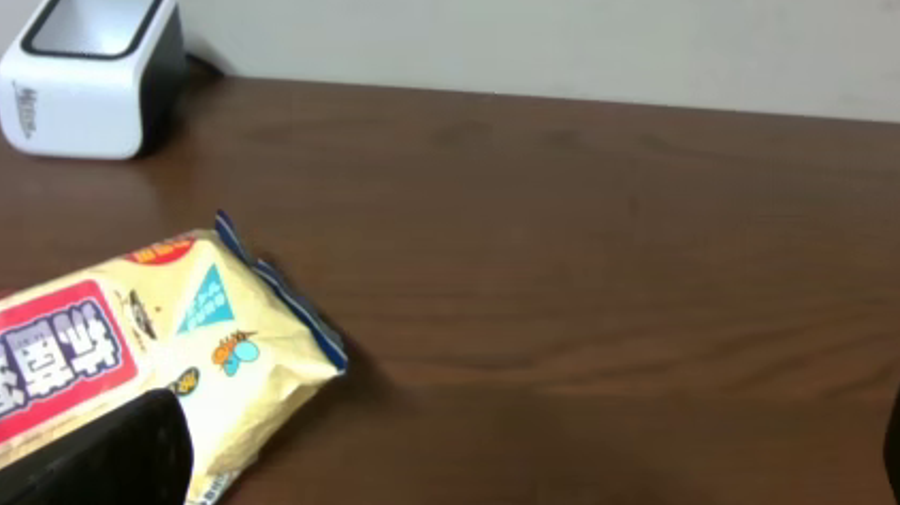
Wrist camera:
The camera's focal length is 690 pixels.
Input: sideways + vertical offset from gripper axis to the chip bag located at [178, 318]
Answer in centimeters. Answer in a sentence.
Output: In the tool frame, pointing the fingers straight at the chip bag located at [178, 318] calls for a shift of 13.5 cm to the left and 8.2 cm down.
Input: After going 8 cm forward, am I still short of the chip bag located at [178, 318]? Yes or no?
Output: Yes.
